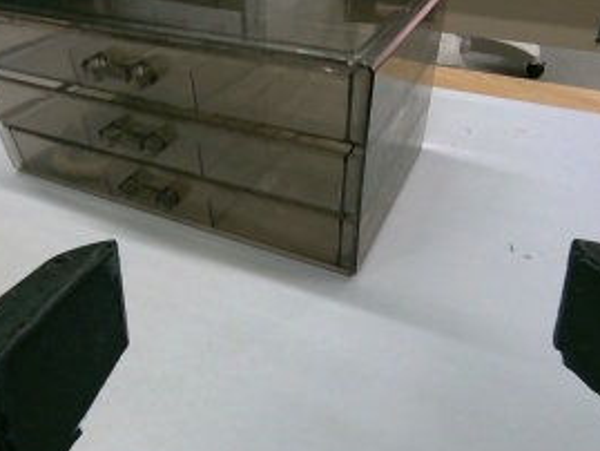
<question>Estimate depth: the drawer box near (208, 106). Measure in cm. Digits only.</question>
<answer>21.3</answer>
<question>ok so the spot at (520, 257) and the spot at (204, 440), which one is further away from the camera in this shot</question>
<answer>spot at (520, 257)</answer>
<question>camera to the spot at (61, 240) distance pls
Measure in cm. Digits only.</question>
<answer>26.0</answer>
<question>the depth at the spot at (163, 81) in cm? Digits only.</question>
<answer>21.6</answer>
